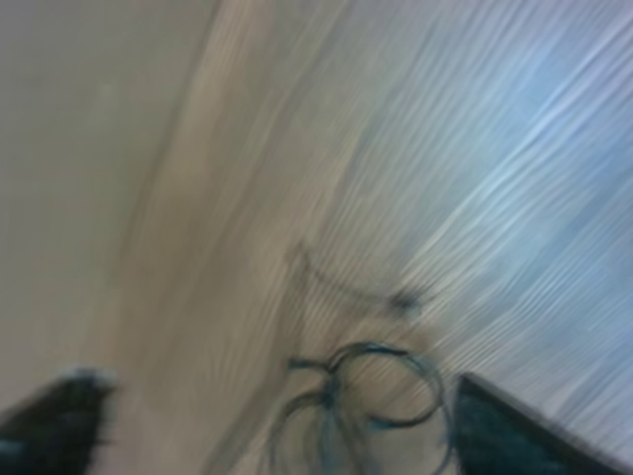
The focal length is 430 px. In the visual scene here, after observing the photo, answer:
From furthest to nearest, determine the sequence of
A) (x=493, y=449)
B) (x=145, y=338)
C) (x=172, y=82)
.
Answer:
(x=145, y=338), (x=172, y=82), (x=493, y=449)

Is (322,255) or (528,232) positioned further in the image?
(322,255)

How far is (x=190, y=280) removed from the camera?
618mm

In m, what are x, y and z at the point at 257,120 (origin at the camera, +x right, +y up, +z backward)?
(-0.071, 0.140, -0.508)

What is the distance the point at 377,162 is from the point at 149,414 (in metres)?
0.610

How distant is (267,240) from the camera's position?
52.7cm

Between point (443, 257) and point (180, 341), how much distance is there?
0.435 m

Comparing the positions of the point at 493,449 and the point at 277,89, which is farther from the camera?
the point at 277,89

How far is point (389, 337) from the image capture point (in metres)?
0.456

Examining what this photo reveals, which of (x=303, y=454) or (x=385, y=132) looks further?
(x=303, y=454)

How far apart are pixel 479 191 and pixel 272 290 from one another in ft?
0.884

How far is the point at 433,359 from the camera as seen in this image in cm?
43.5

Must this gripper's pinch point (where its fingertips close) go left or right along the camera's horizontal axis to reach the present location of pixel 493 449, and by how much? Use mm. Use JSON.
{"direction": "right", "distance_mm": 38}

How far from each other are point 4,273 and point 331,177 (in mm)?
476

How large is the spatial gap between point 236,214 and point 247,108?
5.21 inches

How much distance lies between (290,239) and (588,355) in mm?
304

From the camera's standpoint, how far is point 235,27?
503 mm

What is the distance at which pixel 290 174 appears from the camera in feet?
1.617

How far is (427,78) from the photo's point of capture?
0.395 m

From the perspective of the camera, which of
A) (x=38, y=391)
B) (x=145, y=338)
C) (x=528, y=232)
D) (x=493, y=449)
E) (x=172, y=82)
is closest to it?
(x=493, y=449)

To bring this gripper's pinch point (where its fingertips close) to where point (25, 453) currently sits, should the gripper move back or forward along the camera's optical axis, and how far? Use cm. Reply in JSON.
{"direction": "back", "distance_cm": 3.6}

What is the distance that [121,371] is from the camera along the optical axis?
0.769 metres

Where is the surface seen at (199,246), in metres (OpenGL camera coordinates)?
(-0.166, -0.012, -0.596)

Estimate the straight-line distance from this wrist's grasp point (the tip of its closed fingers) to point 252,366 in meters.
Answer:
0.507

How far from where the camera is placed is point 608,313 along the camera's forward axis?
1.150 feet

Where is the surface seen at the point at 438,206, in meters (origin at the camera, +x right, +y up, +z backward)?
(0.113, 0.029, -0.408)

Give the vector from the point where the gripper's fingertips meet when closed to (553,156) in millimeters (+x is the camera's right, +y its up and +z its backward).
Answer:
(195, 99, -259)
